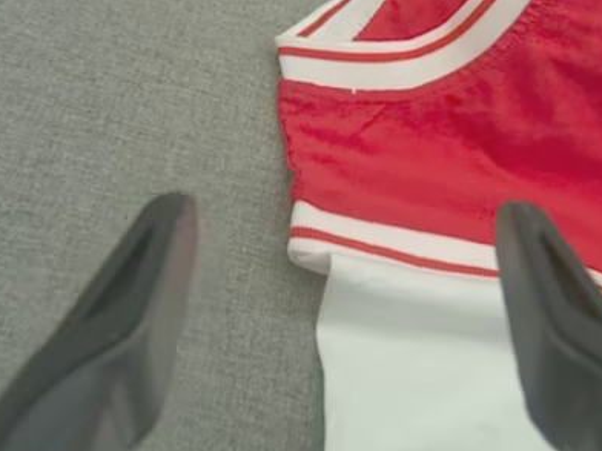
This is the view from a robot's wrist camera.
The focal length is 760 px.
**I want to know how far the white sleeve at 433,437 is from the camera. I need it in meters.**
0.205 meters or so.

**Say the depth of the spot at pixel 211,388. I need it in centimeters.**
About 20.3 centimeters from the camera.

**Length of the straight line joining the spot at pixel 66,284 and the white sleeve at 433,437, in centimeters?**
Best guess: 10.8 centimeters.

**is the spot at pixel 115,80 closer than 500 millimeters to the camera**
yes

